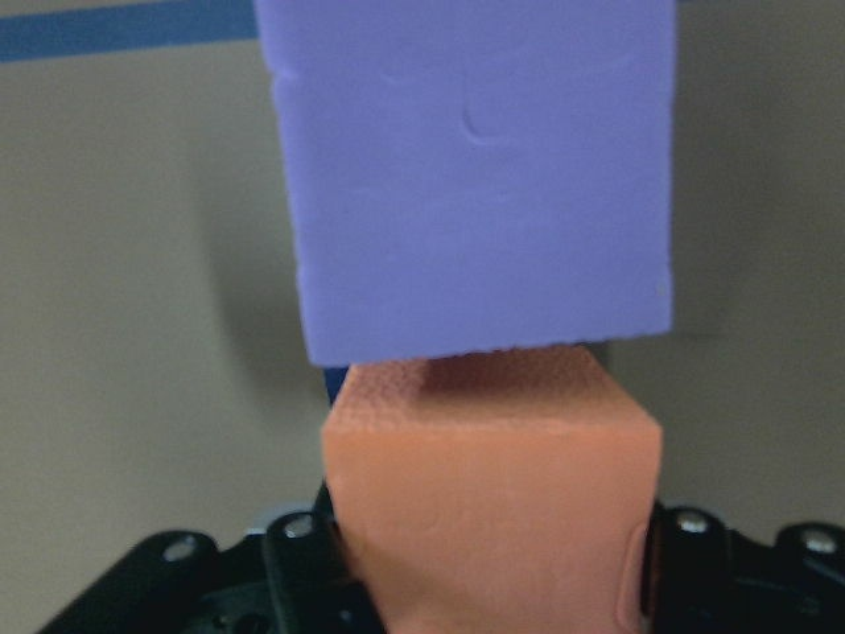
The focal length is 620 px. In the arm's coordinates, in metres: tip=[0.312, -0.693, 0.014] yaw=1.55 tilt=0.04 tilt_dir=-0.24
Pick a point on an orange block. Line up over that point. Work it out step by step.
Orange block: pixel (491, 476)
Going straight down, the gripper lands at: (477, 464)
Offset right in the image: about 0.001 m
Offset up in the image: about 0.023 m
Image right, in the arm's axes = (cos(yaw), sin(yaw)) = (cos(1.55), sin(1.55)) = (0.021, 1.000)
Image up, in the arm's axes = (-sin(yaw), cos(yaw)) = (-1.000, 0.021)
Move = offset right * image right + offset up * image up = 0.001 * (0.021, 1.000) + 0.023 * (-1.000, 0.021) = (-0.023, 0.001) m
Target = tip + move = (0.312, -0.693) + (-0.023, 0.001) = (0.289, -0.692) m
Length of the move = sqrt((-0.023)^2 + 0.001^2) = 0.023 m
Lined up to begin with (within 0.02 m)? 0.023 >= 0.02, so no
